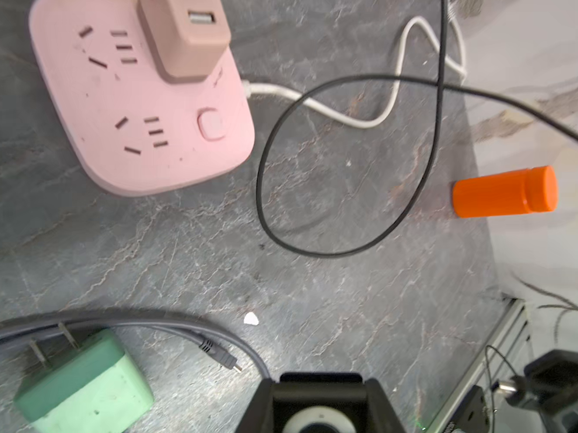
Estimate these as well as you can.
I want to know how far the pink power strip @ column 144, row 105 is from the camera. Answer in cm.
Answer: The depth is 17 cm.
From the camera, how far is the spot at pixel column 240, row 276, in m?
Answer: Maybe 0.22 m.
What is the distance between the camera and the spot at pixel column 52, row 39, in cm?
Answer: Estimated at 15 cm.
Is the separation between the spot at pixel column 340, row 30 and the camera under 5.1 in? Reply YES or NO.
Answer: NO.
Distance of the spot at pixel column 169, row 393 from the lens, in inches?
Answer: Maybe 8 in.
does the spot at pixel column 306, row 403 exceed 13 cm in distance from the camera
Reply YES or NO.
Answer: NO.
